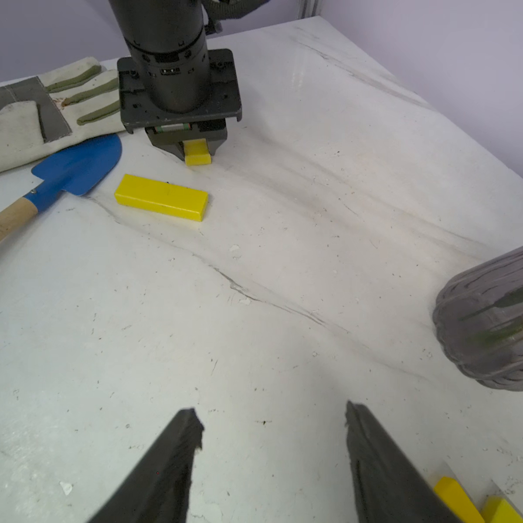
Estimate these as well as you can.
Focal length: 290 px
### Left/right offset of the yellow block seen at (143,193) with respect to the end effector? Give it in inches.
left by 5.4 inches

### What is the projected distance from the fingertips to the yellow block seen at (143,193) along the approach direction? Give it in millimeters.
about 243 millimeters

